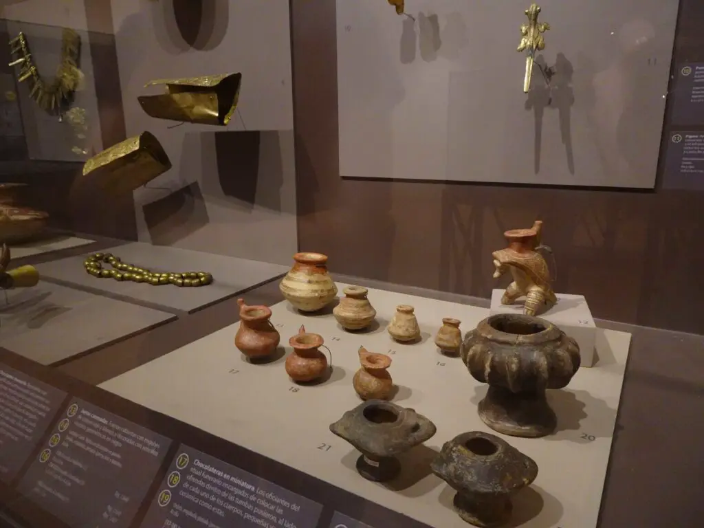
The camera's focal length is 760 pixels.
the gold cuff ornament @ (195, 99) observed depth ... 1.29 meters
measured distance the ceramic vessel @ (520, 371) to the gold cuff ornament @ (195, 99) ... 0.76 meters
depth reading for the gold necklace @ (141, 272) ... 1.34 meters
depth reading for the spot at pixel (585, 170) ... 1.09 meters
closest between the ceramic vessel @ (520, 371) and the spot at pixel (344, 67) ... The ceramic vessel @ (520, 371)
